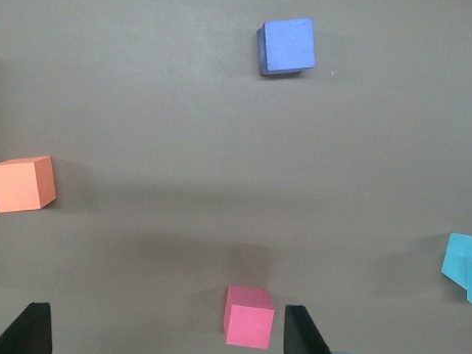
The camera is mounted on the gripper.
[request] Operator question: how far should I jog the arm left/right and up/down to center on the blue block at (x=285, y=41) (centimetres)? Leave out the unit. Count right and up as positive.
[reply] [12.0, 18.2]
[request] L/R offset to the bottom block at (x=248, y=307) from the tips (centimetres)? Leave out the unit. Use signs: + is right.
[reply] 8.3
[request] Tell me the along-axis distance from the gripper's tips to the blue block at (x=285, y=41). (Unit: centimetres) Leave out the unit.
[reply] 33.0
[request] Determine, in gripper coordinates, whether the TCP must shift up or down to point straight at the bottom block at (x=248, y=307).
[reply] down
